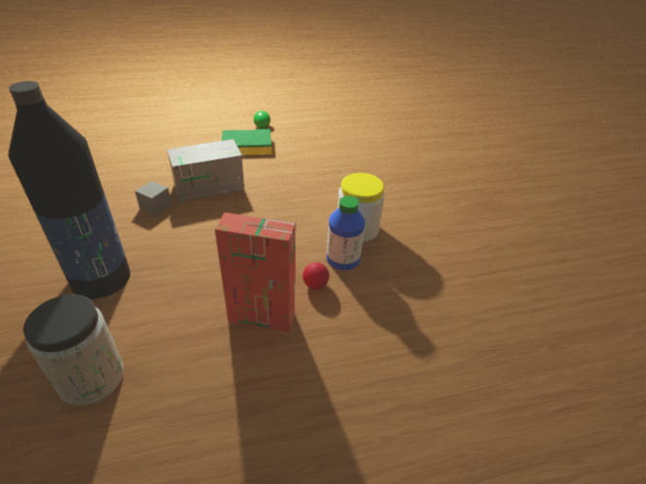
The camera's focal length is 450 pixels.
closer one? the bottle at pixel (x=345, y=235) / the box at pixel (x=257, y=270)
the box
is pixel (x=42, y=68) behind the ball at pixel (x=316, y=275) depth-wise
yes
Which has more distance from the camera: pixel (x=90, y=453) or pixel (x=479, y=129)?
pixel (x=479, y=129)
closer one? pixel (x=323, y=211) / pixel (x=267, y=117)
pixel (x=323, y=211)
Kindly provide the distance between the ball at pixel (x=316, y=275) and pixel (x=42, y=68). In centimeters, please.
116.2cm
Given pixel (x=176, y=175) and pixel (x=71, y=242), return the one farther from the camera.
pixel (x=176, y=175)
